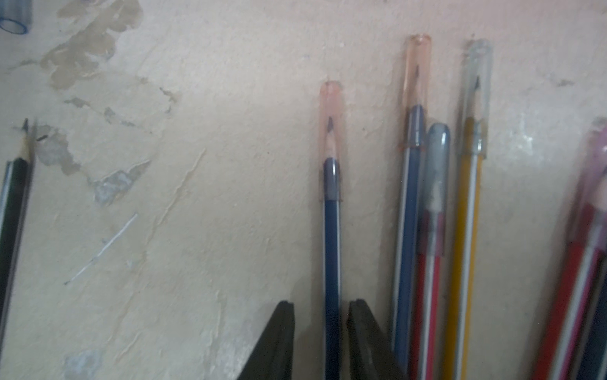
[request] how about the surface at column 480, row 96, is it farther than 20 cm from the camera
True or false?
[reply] false
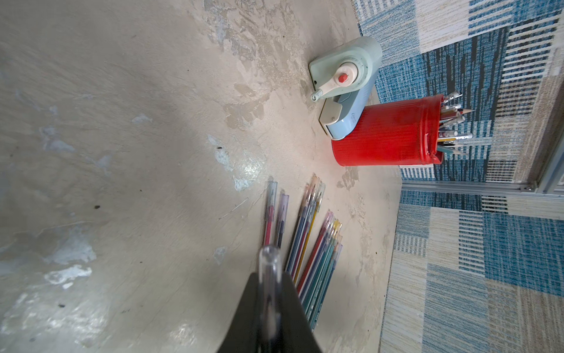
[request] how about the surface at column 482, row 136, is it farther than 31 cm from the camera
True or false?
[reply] true
